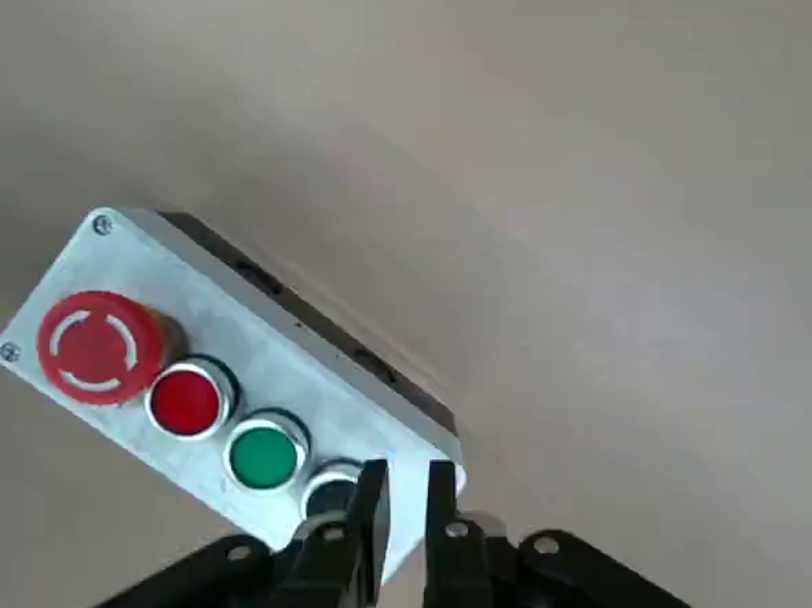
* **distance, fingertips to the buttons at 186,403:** 87 mm
